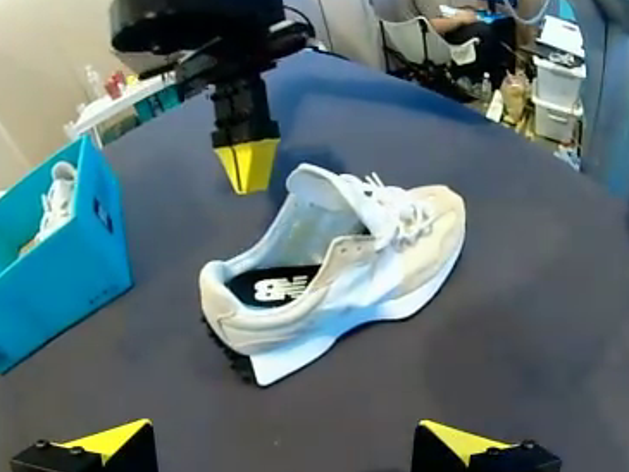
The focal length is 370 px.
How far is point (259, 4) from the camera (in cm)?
18.1
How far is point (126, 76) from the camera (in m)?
1.764
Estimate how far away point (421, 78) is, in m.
1.931
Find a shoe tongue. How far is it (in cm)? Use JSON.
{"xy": [312, 185], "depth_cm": 28.8}
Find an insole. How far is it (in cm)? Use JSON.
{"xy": [269, 288], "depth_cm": 31.9}
